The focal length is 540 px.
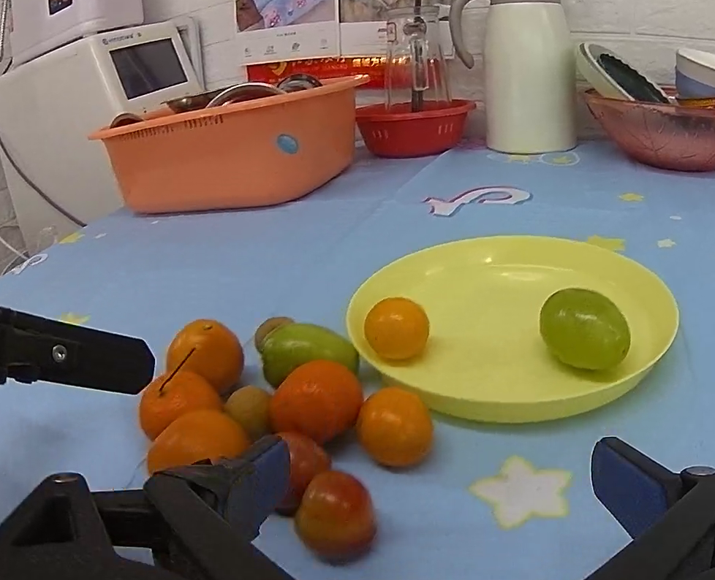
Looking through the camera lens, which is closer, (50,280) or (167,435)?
(167,435)

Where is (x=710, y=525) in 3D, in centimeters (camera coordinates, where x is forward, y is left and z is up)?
(6.2, -5.1, -3.5)

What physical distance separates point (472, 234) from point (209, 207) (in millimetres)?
314

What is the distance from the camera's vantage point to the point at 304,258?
1.438ft

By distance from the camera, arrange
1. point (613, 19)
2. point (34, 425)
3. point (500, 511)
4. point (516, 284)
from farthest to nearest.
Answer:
point (613, 19) > point (516, 284) > point (34, 425) > point (500, 511)

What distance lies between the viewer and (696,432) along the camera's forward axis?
7.80 inches

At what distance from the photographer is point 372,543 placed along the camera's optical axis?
18.2 cm

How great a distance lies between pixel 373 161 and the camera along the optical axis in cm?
73.7

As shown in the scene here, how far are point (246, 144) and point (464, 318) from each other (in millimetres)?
332

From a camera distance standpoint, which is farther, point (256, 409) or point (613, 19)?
point (613, 19)

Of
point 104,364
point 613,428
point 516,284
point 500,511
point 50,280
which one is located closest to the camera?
point 104,364

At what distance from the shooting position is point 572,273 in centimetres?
33.7

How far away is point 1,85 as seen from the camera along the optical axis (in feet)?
2.88

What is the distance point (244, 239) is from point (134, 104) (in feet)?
1.61

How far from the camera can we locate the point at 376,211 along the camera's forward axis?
20.50 inches

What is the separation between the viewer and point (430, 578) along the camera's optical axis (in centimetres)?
16.5

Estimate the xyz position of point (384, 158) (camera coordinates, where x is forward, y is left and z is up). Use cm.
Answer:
(74.3, -3.5, 18.3)

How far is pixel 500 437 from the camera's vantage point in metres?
0.22

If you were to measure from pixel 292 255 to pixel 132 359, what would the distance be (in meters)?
0.28

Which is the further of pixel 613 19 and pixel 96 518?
pixel 613 19

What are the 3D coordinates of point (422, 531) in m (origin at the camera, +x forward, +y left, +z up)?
(0.185, -0.022, -0.088)

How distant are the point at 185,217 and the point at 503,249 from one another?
39.2cm

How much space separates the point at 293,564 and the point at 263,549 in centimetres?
1.4
